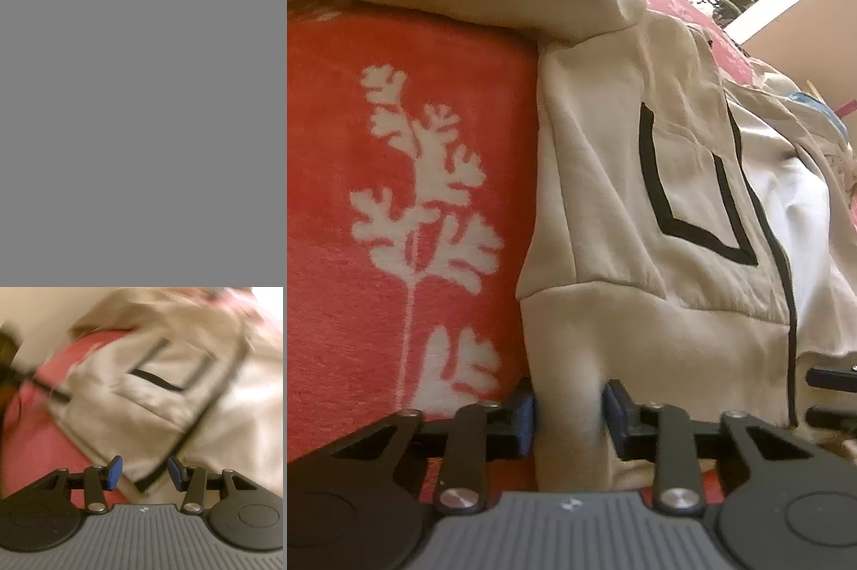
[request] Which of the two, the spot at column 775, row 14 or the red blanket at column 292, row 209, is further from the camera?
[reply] The spot at column 775, row 14
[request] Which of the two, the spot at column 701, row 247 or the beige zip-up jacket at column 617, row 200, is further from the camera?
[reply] The spot at column 701, row 247
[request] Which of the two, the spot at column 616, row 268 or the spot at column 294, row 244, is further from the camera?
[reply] The spot at column 616, row 268
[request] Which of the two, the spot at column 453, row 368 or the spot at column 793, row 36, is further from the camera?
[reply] The spot at column 793, row 36
